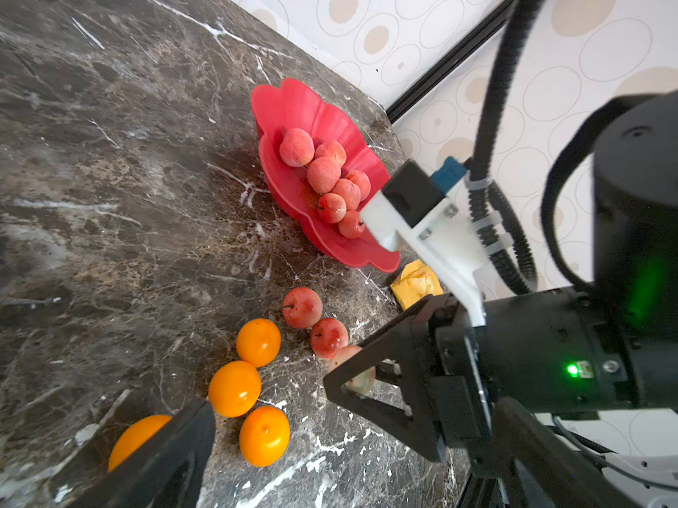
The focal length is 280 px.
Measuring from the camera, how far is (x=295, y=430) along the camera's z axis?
23.3 cm

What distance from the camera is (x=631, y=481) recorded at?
29.3 cm

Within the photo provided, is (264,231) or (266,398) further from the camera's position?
(264,231)

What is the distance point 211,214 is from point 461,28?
73.5cm

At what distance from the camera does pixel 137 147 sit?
236 millimetres

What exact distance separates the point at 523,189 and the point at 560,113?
162 mm

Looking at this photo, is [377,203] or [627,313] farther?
[377,203]

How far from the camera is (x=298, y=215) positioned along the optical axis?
27.7 cm

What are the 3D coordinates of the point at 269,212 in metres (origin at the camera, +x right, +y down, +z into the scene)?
(-0.074, -0.042, 0.310)

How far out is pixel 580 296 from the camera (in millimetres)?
132

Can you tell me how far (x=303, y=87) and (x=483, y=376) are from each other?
37.1cm

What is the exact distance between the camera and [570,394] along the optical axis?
0.12 meters

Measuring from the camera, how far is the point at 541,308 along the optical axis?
137mm

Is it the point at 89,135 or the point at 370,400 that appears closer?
the point at 370,400

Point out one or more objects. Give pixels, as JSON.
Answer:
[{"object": "tangerine", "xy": [137, 436]}]

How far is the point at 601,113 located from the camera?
0.353 feet

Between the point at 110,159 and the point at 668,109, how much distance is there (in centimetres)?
30.5

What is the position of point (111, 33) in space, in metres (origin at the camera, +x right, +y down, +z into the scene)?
(-0.202, -0.185, 0.262)
